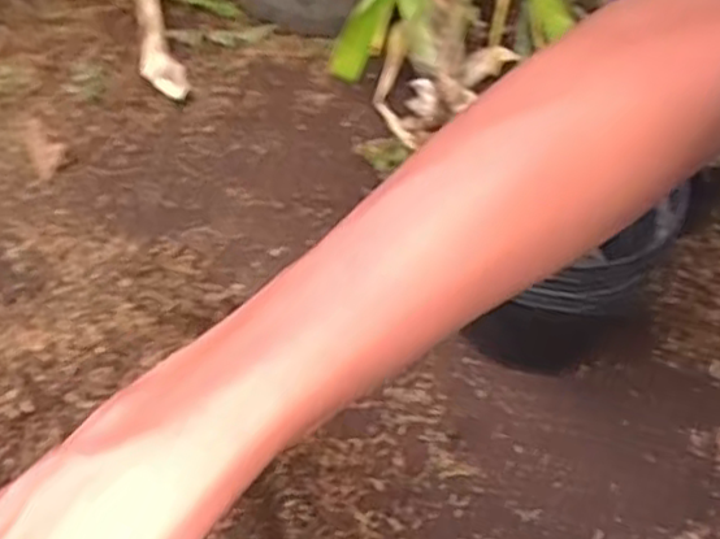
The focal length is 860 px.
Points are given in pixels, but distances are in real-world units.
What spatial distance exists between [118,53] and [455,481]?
0.596 meters

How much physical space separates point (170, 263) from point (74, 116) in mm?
234

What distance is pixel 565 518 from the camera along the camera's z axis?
648 millimetres

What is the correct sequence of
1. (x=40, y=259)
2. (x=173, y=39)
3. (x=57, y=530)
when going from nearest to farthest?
(x=57, y=530)
(x=40, y=259)
(x=173, y=39)

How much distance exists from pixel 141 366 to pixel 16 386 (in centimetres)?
8.3

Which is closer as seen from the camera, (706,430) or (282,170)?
(706,430)

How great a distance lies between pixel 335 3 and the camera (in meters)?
0.958

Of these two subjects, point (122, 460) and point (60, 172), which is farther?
point (60, 172)

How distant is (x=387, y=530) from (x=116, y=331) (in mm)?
242

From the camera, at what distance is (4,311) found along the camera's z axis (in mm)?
722

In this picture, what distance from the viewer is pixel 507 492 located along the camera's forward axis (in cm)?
65.9

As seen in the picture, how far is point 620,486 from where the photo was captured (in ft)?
2.180

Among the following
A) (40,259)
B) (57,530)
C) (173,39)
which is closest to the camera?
(57,530)

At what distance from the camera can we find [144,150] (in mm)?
866

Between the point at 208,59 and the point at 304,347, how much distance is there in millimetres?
770

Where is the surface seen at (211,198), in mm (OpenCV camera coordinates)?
(-142, -68, 819)

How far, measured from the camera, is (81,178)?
0.829 meters

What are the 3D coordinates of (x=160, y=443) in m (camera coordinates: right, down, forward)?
(-0.055, 0.048, 0.240)

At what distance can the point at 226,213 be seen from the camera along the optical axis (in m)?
0.810

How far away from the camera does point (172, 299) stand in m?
0.676

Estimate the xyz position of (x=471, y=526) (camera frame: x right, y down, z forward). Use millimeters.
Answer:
(80, 186, 639)

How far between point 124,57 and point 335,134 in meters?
0.267

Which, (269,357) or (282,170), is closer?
(269,357)
